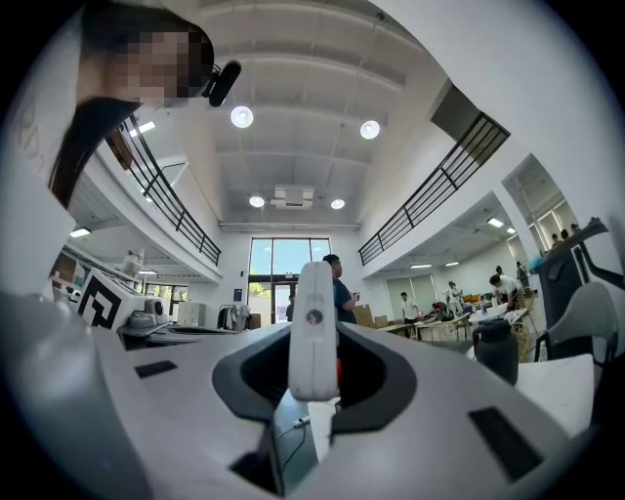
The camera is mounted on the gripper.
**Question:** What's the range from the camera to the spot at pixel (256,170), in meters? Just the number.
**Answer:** 4.30

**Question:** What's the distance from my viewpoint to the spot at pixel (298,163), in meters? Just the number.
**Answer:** 4.32

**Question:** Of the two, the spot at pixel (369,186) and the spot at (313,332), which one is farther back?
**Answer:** spot at pixel (369,186)

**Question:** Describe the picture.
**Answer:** A fisheye view past a grey and black gripper with a white device in the middle shows a tall white room with people, tables, railed balconies and a big window.

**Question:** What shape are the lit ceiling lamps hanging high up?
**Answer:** The lit lamps high up are round.

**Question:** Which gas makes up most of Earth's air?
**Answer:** Nitrogen

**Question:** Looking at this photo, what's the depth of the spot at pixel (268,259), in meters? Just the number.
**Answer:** 5.49

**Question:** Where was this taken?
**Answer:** It was taken indoors, in a large, high-ceilinged workspace with upper balconies.

